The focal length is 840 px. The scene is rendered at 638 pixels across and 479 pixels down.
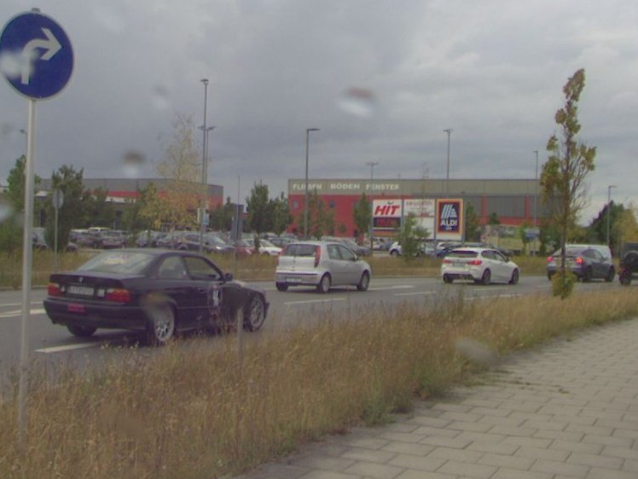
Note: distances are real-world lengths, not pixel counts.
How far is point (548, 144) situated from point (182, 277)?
11721mm

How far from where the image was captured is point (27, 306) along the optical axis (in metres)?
16.4

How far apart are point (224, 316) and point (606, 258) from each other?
1819 inches

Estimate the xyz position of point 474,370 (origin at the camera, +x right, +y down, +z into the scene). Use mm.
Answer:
(1757, 1454, 9971)

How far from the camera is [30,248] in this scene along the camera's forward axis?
31475 millimetres

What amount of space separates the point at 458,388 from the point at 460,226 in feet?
172

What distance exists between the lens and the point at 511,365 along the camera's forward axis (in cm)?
1089

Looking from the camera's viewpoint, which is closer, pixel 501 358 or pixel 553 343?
pixel 501 358

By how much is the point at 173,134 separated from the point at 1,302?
23.1m

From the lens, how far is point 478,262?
33569 mm

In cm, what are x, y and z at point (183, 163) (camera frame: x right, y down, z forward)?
(-654, -349, 3957)

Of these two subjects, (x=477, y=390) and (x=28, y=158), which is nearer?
(x=477, y=390)

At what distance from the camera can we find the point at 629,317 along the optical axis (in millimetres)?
19749

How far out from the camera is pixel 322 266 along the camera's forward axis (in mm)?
24170

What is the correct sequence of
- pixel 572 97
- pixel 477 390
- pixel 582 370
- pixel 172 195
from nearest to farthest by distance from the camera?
pixel 477 390, pixel 582 370, pixel 572 97, pixel 172 195

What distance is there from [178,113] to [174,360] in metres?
32.2

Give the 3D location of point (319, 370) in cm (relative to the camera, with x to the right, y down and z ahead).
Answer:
(-2, 138, 921)

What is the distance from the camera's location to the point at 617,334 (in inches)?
618

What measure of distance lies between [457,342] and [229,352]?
8.95ft

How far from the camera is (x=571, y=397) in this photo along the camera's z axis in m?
8.72

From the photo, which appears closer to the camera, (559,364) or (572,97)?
(559,364)

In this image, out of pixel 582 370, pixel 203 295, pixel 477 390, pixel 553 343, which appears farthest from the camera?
pixel 553 343

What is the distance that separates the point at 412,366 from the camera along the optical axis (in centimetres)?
845
